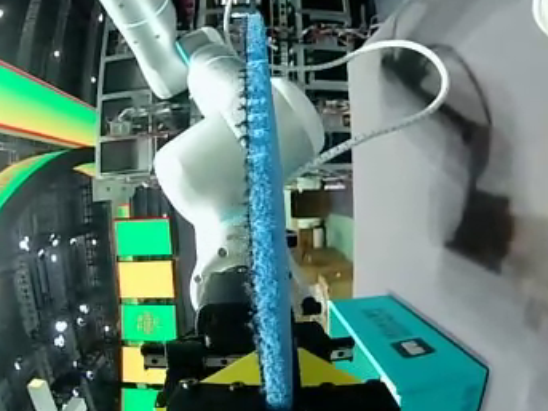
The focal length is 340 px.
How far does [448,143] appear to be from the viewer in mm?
469

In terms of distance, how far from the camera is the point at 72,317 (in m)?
5.138

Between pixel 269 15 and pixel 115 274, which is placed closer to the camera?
pixel 269 15

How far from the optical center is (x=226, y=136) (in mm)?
325

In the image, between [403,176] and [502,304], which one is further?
[403,176]

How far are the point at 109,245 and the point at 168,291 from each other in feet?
5.121

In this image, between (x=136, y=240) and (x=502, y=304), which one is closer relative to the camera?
(x=502, y=304)

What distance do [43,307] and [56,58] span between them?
160.80 inches

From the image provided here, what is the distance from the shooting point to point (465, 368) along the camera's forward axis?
362 mm

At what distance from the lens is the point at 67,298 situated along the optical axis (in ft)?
16.751

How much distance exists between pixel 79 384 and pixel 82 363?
417 millimetres

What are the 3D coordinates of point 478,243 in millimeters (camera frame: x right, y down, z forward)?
(277, 49, 398)

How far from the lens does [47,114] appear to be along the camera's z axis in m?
4.051

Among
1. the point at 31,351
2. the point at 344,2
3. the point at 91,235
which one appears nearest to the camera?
the point at 344,2

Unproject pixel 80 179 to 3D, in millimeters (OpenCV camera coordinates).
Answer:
(-3635, -527, 5614)

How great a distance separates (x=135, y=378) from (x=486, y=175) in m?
7.093

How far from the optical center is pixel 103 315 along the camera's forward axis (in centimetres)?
588.8

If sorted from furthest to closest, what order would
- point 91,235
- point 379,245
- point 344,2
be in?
point 91,235 → point 344,2 → point 379,245

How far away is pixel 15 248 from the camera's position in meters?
3.999

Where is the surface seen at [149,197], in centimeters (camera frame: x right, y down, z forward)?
(-229.7, -16.8, 595.1)

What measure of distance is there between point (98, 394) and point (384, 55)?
7.187 metres

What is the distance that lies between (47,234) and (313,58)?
195.53 inches

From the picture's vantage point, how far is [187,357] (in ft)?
0.612
